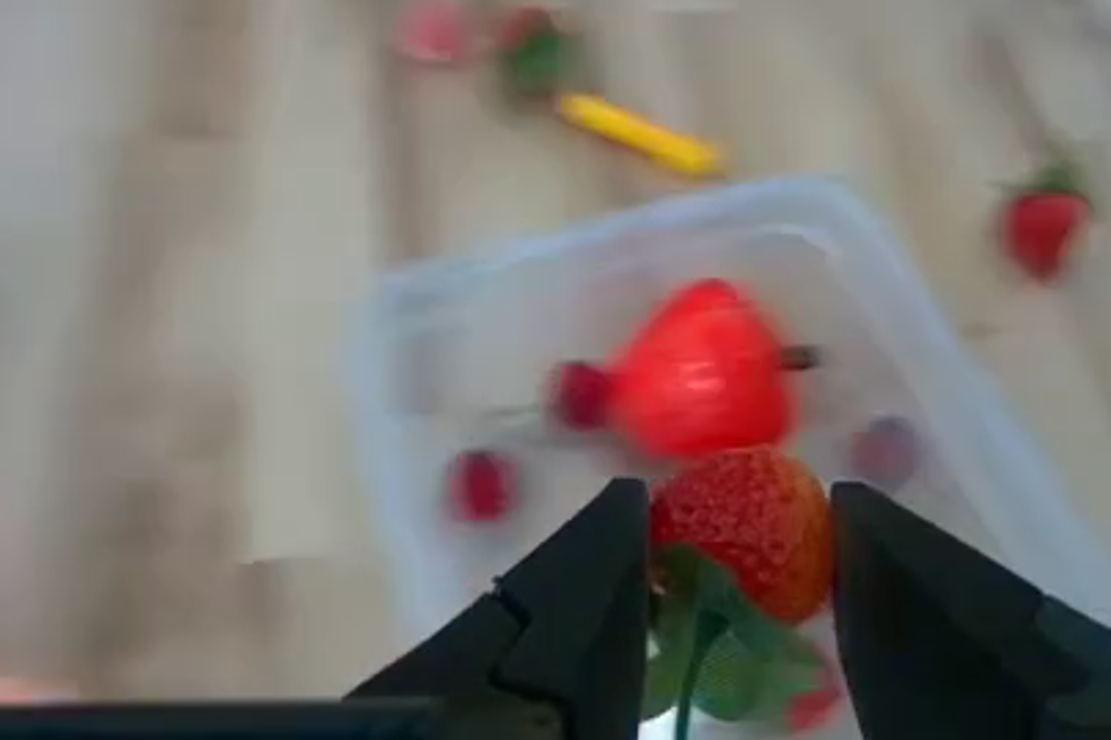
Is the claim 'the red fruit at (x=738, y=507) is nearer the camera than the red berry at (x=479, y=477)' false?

no

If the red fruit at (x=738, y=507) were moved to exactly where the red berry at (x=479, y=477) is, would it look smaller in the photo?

yes

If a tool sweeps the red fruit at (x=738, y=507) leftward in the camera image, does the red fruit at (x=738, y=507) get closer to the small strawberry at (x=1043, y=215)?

no

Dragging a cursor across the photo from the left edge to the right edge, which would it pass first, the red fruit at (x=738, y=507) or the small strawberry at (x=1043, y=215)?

the red fruit

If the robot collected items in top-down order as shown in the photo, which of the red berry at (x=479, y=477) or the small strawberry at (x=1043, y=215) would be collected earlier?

the small strawberry

